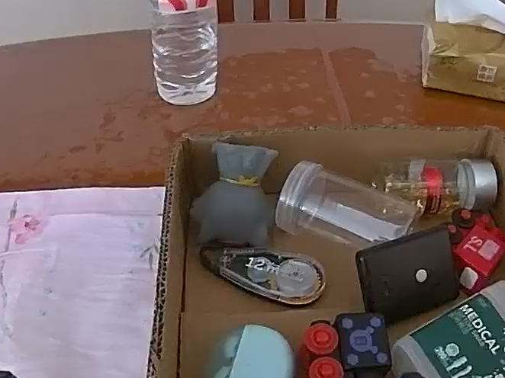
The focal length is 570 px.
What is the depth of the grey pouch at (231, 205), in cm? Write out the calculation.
Actual span ≈ 6.8 cm
Edges: (229, 243), (236, 144)
Span in the image = √((236 − 229)² + (243 − 144)²) = 99 px
Distance from the camera = focal length × actual span ÷ span in the image = 570 × 6.8 ÷ 99 = 39.2 cm
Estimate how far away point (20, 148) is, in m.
0.529
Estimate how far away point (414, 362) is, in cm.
29.0
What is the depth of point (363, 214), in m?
0.365
